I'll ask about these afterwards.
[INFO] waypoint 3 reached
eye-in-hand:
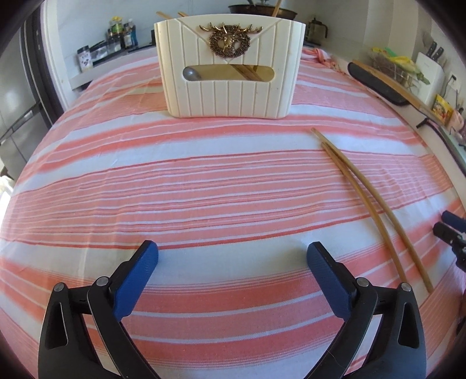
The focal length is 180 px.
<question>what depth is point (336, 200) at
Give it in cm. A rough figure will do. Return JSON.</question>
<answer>{"result_cm": 13}</answer>
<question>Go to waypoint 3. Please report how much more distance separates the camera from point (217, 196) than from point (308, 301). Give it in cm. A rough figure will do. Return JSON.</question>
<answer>{"result_cm": 5}</answer>
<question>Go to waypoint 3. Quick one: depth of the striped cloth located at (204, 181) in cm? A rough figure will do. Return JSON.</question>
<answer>{"result_cm": 14}</answer>
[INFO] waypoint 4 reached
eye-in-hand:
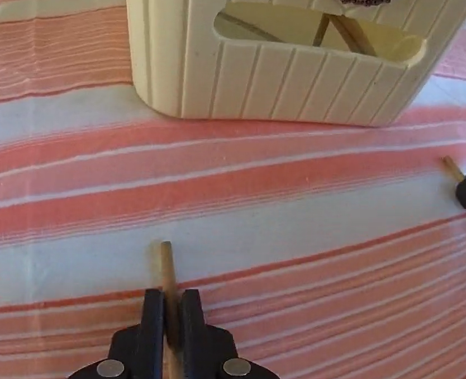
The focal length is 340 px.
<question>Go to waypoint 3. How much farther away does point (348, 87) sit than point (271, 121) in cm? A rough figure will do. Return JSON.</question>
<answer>{"result_cm": 13}</answer>
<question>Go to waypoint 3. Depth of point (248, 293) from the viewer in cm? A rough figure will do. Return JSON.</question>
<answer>{"result_cm": 9}</answer>
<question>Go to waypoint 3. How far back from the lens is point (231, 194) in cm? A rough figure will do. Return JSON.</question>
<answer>{"result_cm": 14}</answer>
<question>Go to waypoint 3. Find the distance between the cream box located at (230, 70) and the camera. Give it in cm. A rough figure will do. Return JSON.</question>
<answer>{"result_cm": 15}</answer>
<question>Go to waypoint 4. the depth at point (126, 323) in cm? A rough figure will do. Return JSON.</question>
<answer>{"result_cm": 11}</answer>
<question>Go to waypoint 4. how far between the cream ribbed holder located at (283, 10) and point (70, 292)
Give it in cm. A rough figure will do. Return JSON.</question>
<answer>{"result_cm": 13}</answer>
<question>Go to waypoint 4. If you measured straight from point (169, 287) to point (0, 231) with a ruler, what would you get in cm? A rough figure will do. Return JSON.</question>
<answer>{"result_cm": 7}</answer>
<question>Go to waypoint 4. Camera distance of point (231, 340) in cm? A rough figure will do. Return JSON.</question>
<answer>{"result_cm": 9}</answer>
